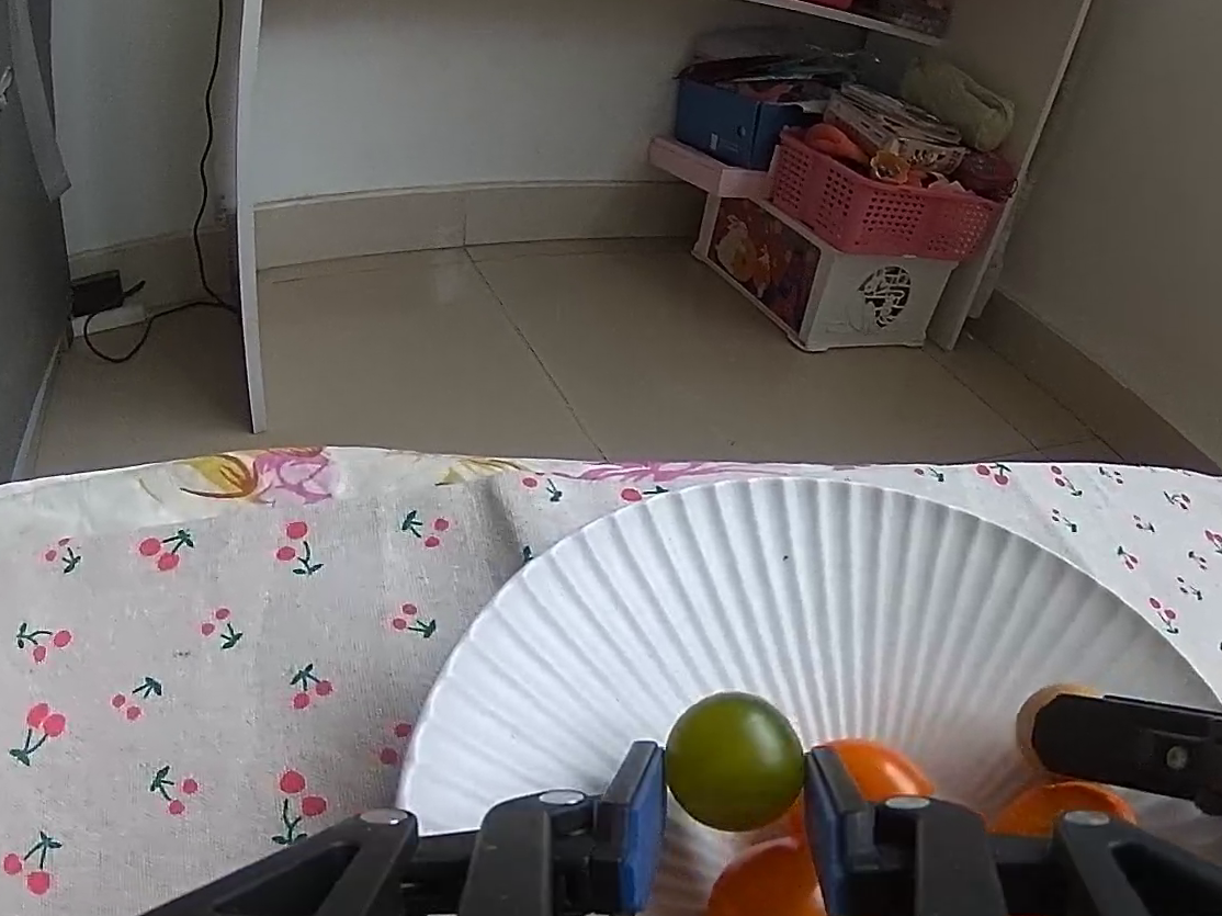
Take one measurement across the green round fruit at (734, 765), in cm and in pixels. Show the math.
Actual size ≈ 2.6 cm
Edge pixels: (734, 692), (734, 830)
Apparent size = 830 − 692 = 138 px
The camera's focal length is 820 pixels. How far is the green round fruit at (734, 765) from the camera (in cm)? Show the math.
Depth = focal length × actual size / apparent size = 820 × 2.6 / 138 = 15.4 cm
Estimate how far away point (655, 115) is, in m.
1.103
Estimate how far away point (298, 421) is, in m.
0.742
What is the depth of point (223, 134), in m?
0.659
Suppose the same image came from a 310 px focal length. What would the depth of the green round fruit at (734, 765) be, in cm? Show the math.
Depth = focal length × actual size / apparent size = 310 × 2.6 / 138 = 5.8 cm
